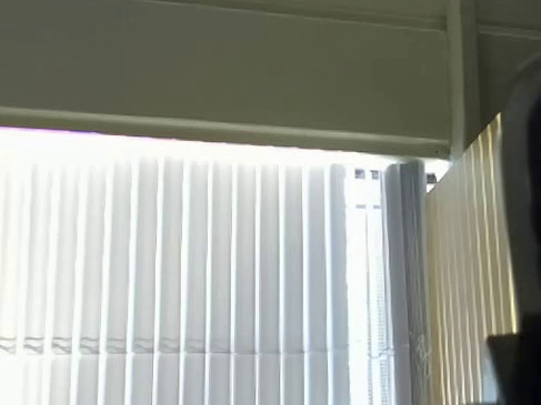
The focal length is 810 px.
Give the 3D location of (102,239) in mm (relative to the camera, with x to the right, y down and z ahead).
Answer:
(-138, 33, 721)

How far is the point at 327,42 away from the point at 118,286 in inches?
11.39

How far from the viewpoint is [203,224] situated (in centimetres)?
73.4

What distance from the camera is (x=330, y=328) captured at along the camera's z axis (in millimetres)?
716

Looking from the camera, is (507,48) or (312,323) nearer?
(312,323)

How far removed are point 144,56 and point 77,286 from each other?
0.678 ft

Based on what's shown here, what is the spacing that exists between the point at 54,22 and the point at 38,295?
232 millimetres

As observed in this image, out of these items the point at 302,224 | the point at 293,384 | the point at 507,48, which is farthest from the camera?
the point at 507,48

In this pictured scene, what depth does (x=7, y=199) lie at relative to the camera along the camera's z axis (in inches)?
28.47

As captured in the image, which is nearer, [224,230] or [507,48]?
[224,230]

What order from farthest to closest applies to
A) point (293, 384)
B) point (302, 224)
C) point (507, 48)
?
point (507, 48)
point (302, 224)
point (293, 384)

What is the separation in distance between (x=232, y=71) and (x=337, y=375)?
0.933ft

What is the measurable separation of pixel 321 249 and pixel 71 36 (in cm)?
27.6

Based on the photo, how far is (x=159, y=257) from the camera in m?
0.72

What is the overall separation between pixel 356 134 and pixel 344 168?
0.03m

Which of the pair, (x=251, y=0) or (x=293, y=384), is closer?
(x=293, y=384)

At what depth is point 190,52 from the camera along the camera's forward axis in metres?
0.76

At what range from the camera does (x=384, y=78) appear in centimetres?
76.9

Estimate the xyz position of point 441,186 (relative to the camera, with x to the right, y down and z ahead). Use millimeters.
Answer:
(141, -14, 665)

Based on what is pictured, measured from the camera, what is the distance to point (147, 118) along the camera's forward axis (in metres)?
0.73

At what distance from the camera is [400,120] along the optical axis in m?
0.76

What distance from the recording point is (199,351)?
0.70 metres

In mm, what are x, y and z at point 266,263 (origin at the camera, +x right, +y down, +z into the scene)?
(-3, 54, 729)
